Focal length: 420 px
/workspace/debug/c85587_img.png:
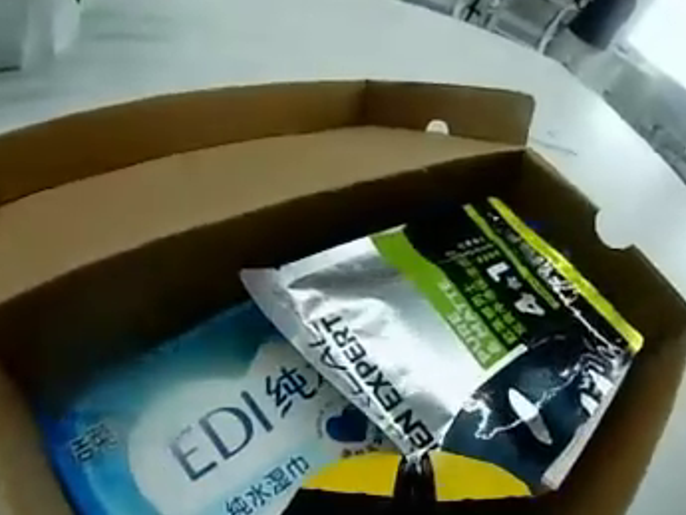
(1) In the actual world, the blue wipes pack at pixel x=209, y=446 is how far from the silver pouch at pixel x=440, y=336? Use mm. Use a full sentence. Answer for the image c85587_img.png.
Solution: A string stretched from the blue wipes pack at pixel x=209, y=446 to the silver pouch at pixel x=440, y=336 would measure 91 millimetres.
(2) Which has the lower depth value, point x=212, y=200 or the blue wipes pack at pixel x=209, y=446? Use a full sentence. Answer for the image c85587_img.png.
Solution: The nearer to the camera, of point x=212, y=200 and the blue wipes pack at pixel x=209, y=446, is the blue wipes pack at pixel x=209, y=446.
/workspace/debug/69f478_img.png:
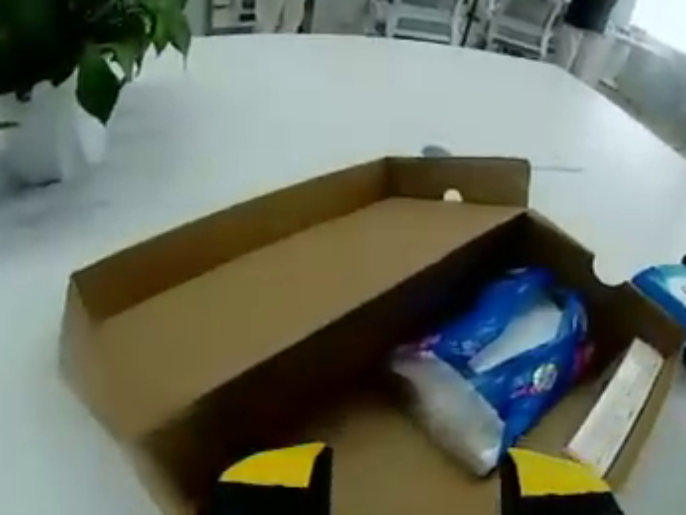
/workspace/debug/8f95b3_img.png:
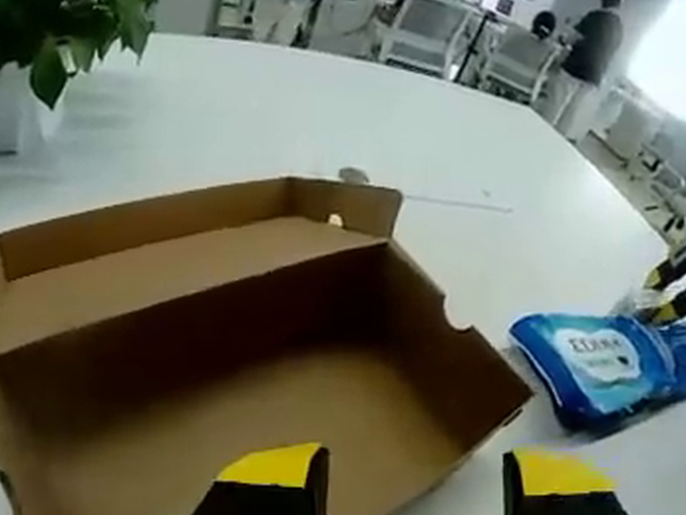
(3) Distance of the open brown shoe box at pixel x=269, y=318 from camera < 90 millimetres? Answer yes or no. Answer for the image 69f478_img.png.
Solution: No.
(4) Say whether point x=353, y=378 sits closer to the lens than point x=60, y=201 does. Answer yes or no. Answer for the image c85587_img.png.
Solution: Yes.
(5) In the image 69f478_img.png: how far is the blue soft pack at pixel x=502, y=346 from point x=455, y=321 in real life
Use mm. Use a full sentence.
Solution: The actual distance between point x=455, y=321 and the blue soft pack at pixel x=502, y=346 is close to 38 millimetres.
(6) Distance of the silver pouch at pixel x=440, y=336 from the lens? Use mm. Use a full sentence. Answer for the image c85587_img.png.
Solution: As far as I can tell, the silver pouch at pixel x=440, y=336 is 146 millimetres from the camera.
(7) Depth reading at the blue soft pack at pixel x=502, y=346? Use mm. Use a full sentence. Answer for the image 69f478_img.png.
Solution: The camera depth at the blue soft pack at pixel x=502, y=346 is 236 millimetres.
